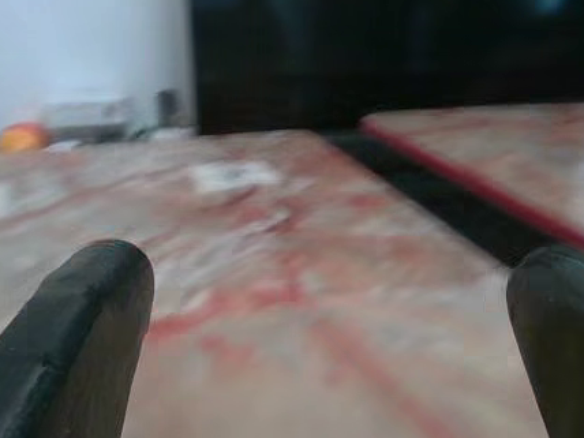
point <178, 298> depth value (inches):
15
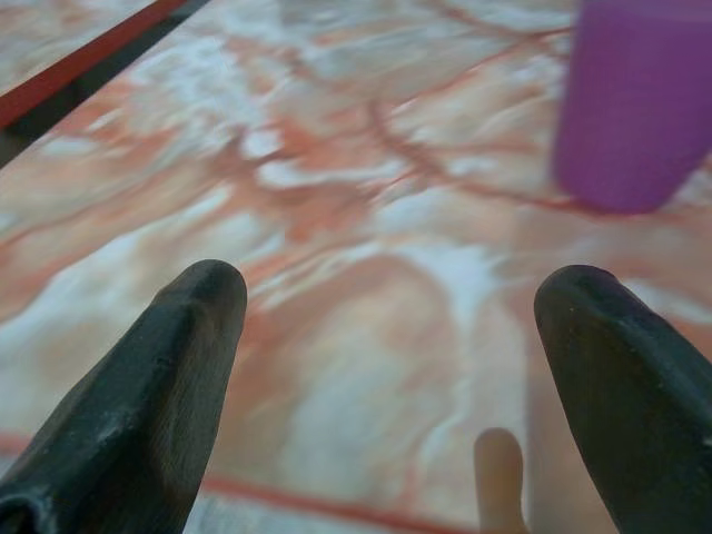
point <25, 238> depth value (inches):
8
